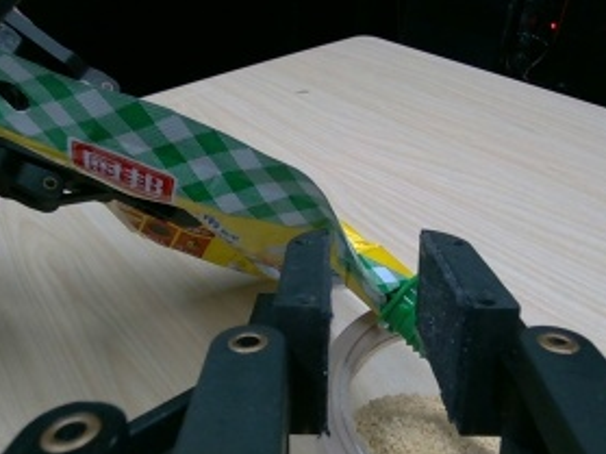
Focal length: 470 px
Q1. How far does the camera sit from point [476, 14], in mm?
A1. About 1572 mm.

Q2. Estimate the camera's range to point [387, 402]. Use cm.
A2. 18.3 cm.

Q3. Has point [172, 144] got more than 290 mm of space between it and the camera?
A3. No.

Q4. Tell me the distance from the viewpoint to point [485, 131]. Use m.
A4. About 0.457 m from the camera.

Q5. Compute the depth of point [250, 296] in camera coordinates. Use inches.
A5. Roughly 11.4 in.

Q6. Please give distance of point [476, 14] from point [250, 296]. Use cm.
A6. Best guess: 161.5 cm.

